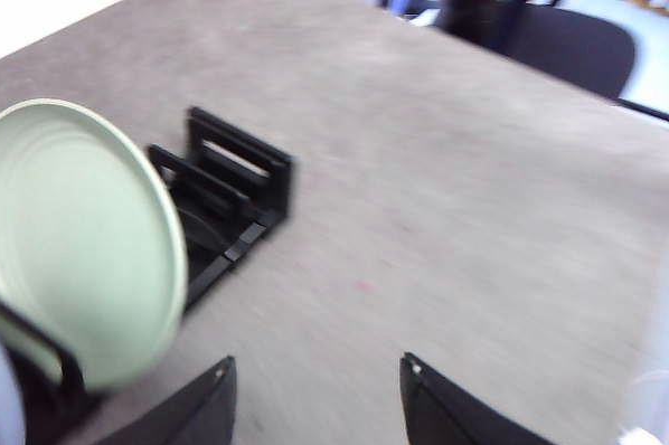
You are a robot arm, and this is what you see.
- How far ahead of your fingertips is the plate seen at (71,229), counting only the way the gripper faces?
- 0.223 m
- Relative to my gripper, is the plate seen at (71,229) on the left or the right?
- left
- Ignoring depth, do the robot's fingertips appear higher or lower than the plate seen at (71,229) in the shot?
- lower
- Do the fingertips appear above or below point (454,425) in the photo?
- above
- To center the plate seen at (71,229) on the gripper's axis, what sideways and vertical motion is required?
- left 0.170 m / down 0.025 m
